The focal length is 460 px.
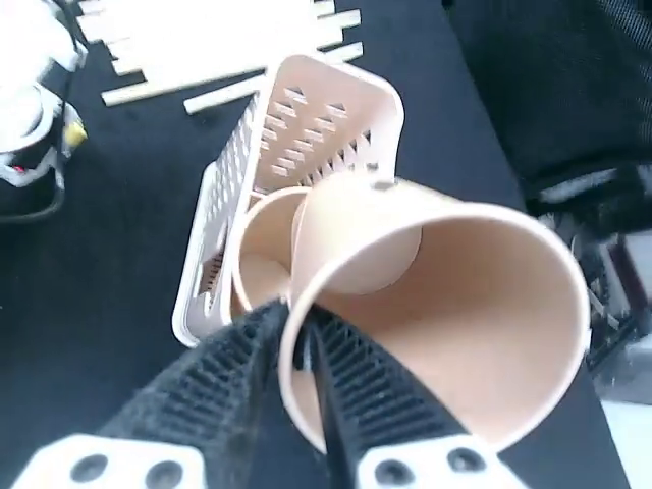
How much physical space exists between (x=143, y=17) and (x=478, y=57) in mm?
395

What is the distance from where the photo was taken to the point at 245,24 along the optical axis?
1.303 ft

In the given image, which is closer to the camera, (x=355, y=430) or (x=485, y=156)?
(x=355, y=430)

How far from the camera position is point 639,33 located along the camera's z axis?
17.67 inches

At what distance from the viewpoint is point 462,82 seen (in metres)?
0.499

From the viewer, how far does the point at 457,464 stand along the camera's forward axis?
0.258 feet

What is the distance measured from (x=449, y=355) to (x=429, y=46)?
0.410 m

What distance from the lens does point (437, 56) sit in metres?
0.490

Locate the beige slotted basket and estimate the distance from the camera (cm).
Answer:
[317, 122], 28.6 cm

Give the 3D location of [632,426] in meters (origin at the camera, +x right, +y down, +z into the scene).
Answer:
(0.618, 0.374, 0.915)

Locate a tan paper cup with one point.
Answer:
(439, 305)

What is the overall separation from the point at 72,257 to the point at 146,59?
16.0cm

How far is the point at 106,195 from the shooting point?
1.073 ft

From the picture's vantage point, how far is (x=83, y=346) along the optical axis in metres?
0.301

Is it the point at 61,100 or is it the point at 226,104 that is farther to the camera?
the point at 226,104

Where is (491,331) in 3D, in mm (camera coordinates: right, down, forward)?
(58, 32, 157)

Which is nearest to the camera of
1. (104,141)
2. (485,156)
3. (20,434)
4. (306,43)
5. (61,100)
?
(61,100)

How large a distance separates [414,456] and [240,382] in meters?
0.038

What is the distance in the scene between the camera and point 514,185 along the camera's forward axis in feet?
1.663
